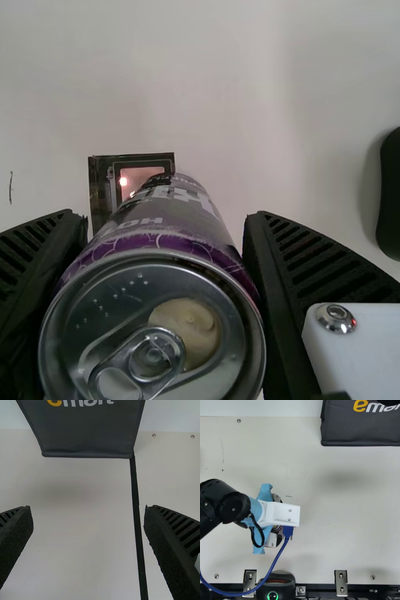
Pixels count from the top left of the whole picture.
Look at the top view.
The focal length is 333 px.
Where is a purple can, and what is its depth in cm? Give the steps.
Pixel: (154, 285)
Edge pixels: (59, 281), (251, 281)
Apparent span = 251 - 59 = 192 px
Actual span ~ 5.0 cm
Distance = focal length * actual span / apparent span = 333 * 5.0 / 192 = 8.7 cm
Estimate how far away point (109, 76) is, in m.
0.22
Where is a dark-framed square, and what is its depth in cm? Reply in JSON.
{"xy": [139, 174], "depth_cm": 22.7}
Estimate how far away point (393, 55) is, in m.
0.22
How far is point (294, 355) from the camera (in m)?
0.07
